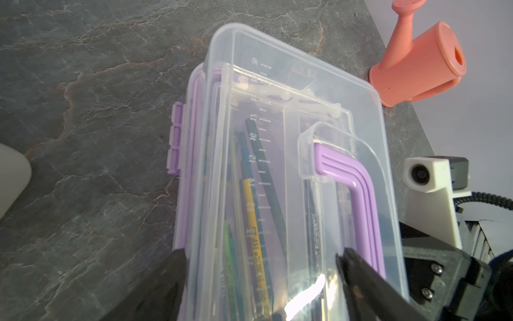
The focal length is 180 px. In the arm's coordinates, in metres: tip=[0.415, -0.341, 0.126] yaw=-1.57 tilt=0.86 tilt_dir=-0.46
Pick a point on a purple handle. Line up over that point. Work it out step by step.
Purple handle: at (335, 165)
Spot straight below the gripper: (211, 236)
Error right in the image ≈ 0.050 m
Error up in the image ≈ 0.051 m
Image right, in the arm's axes = (cos(yaw), sin(yaw)) = (cos(-1.57), sin(-1.57)) = (0.001, -1.000)
Image up, in the arm's axes = (-sin(yaw), cos(yaw)) = (1.000, 0.001)
Move = error right × image right + error up × image up = 0.050 × (0.001, -1.000) + 0.051 × (1.000, 0.001) = (0.051, -0.050) m
Goal = tip + move = (0.415, -0.341) + (0.051, -0.050) = (0.466, -0.391) m
Distance to move = √(0.051² + (-0.050)²) = 0.071 m
Lined up to begin with (within 0.02 m)? 0.071 ≥ 0.02, so no
